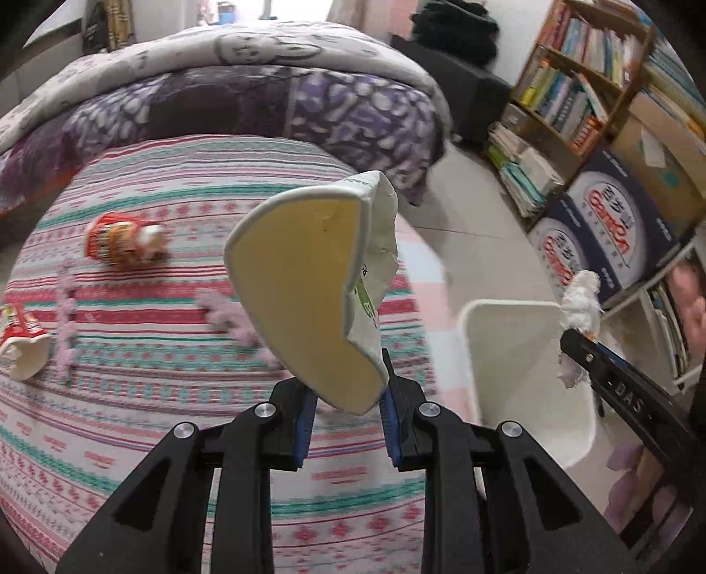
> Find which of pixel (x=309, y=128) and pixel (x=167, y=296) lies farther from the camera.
pixel (x=309, y=128)
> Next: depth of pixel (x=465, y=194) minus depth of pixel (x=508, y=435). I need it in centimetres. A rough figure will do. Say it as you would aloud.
seventy-eight centimetres
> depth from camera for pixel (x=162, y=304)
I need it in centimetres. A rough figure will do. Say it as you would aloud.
twenty-one centimetres
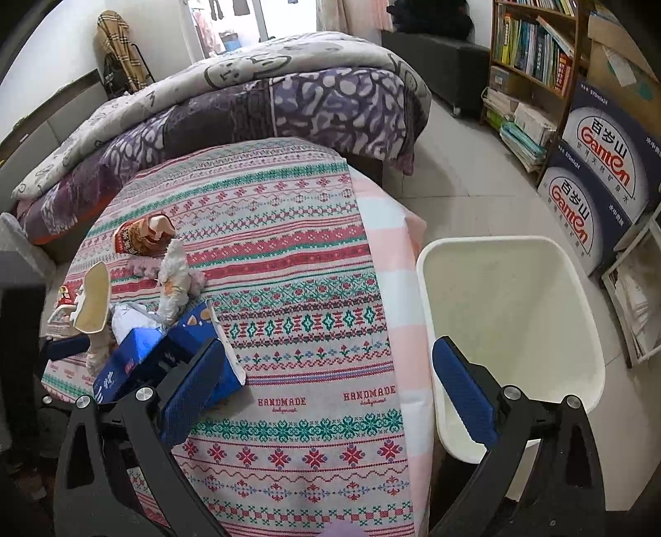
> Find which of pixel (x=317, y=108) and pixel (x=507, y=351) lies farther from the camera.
pixel (x=317, y=108)
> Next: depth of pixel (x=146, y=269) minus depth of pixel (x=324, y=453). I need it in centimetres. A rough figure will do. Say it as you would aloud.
eleven centimetres
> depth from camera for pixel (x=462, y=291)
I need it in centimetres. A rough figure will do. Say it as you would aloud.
twenty-nine centimetres
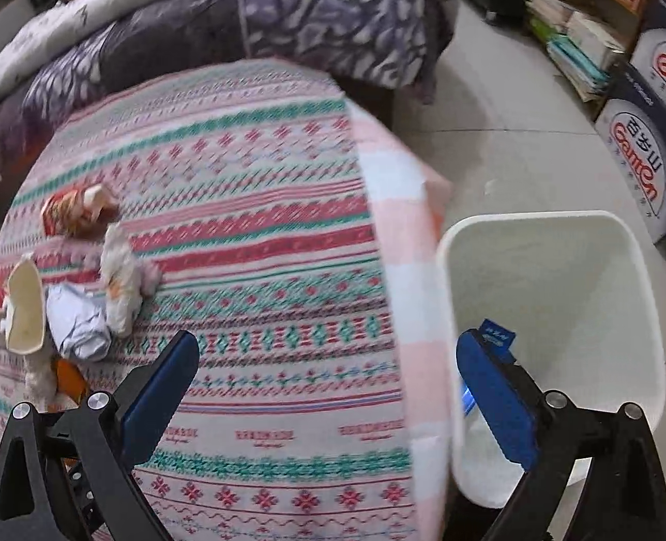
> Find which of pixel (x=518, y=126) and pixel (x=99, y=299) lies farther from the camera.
pixel (x=518, y=126)
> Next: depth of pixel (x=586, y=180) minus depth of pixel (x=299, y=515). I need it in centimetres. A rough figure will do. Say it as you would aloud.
thirty-six centimetres
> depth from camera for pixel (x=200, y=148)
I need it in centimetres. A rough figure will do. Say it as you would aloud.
twenty-eight centimetres
